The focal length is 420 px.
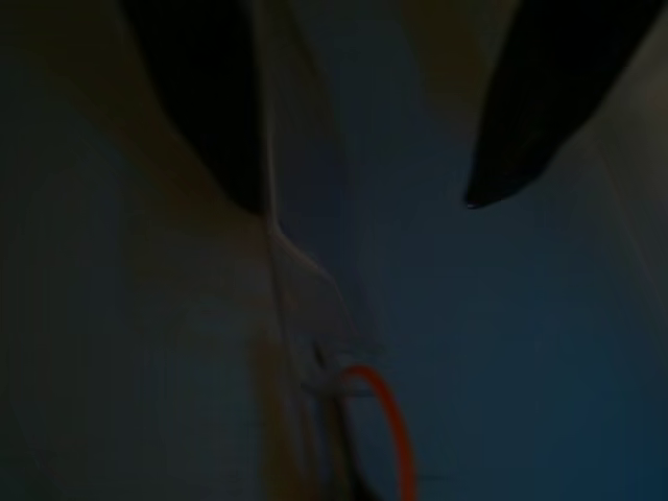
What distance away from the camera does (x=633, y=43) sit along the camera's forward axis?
0.06m
